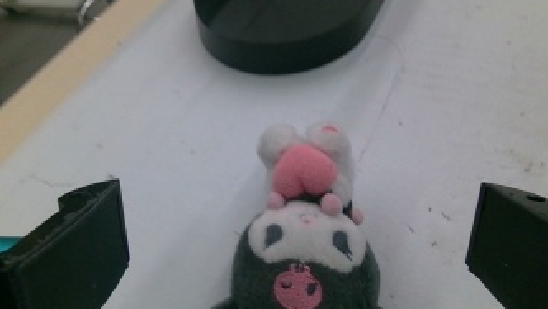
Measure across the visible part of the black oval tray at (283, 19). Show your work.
Physical span ≈ 13.3 cm
Edge pixels: (198, 25), (370, 25)
Apparent span = 370 - 198 = 172 px
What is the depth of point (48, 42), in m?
1.54
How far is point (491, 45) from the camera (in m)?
0.26
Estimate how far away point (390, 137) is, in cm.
23.1
